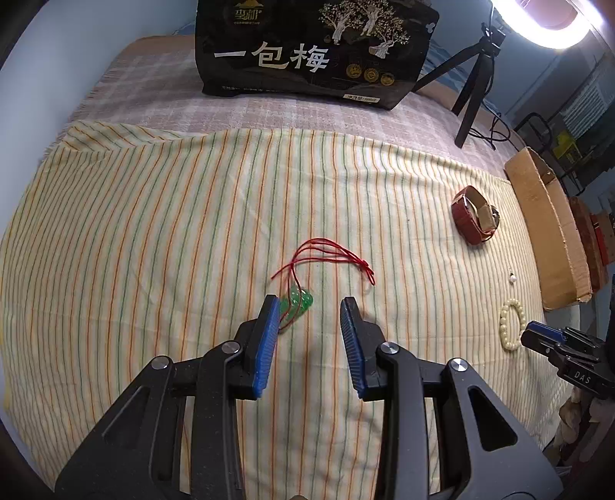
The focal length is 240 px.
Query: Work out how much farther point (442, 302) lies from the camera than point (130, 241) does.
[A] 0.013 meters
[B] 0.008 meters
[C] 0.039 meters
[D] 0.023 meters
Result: C
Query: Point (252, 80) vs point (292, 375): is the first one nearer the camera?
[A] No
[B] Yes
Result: A
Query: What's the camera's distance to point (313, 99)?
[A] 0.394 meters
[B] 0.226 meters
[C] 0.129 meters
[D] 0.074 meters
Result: B
